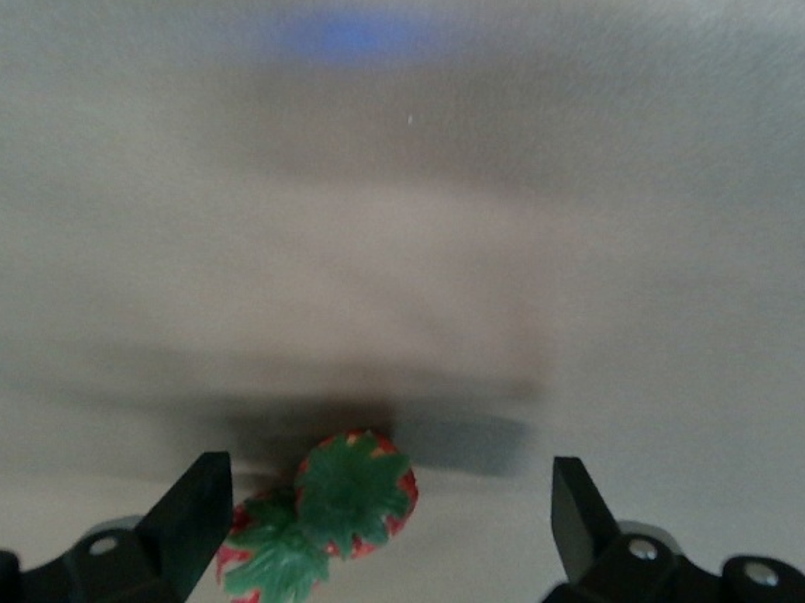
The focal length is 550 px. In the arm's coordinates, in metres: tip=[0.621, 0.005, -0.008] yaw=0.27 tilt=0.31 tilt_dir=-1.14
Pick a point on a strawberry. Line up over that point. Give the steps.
Strawberry: at (355, 484)
Going straight down, the gripper lands at: (396, 465)
Gap right in the image ≈ -0.009 m
Gap up in the image ≈ 0.018 m (as if seen from straight overhead; perspective puts the point's pixel below the landing spot)
Image right, in the arm's axes = (cos(yaw), sin(yaw)) = (cos(0.27), sin(0.27)) = (0.964, 0.267)
Image up, in the arm's axes = (-sin(yaw), cos(yaw)) = (-0.267, 0.964)
Move = gap right * image right + gap up * image up = -0.009 * (0.964, 0.267) + 0.018 * (-0.267, 0.964) = (-0.013, 0.015) m
Goal = tip + move = (0.621, 0.005) + (-0.013, 0.015) = (0.608, 0.020) m
Distance to move = sqrt((-0.013)^2 + 0.015^2) = 0.01985 m
Already lined up (within 0.02 m)? 0.01985 < 0.02, so yes
